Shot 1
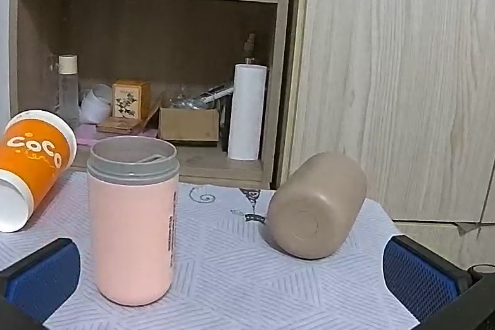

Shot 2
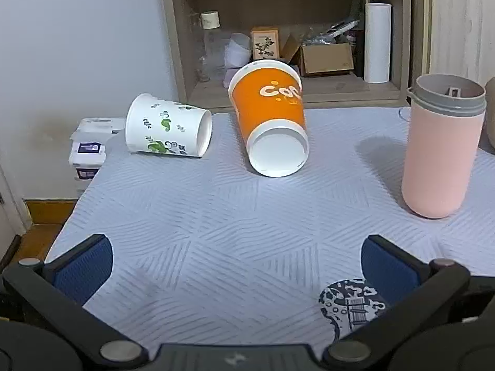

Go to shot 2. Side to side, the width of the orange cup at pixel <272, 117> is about 2.7in.
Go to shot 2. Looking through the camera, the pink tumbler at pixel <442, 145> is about 10.4in away.
